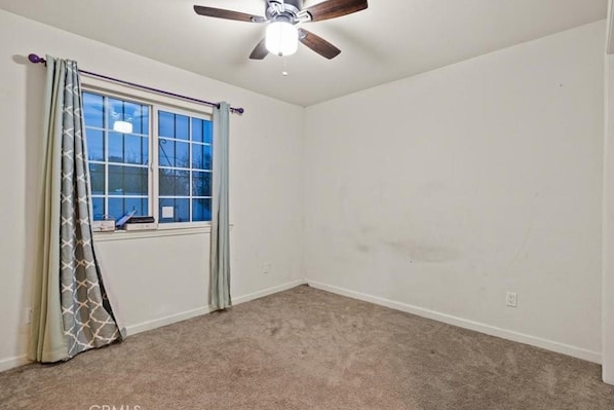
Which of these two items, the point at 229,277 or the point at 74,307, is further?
the point at 229,277

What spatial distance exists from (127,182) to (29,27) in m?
1.25

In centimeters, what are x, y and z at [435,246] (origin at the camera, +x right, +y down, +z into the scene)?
(122, 39, 305)

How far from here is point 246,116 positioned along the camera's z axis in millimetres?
3519

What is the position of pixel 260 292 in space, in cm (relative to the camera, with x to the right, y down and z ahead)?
(-54, 101, 368)

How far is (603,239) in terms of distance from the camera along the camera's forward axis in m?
2.11

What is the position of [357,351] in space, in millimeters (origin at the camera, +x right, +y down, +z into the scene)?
(379, 1100, 2405)

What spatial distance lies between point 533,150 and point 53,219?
11.6 feet

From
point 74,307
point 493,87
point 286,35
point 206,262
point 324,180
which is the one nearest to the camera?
point 286,35

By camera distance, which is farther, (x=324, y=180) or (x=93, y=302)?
(x=324, y=180)

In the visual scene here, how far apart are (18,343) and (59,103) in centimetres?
167

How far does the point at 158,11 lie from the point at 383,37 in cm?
159

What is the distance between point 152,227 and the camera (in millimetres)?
2784

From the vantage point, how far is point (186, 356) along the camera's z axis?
2307 mm

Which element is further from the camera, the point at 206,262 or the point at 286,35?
the point at 206,262

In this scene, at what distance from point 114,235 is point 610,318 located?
11.6 feet

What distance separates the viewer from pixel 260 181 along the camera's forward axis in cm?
368

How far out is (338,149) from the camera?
382 cm

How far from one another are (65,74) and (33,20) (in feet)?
1.34

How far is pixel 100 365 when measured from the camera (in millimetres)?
2146

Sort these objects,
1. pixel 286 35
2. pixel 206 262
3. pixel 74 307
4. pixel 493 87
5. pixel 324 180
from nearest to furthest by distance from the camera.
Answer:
pixel 286 35 < pixel 74 307 < pixel 493 87 < pixel 206 262 < pixel 324 180

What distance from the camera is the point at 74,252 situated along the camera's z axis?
2280 millimetres

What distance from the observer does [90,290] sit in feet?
7.65
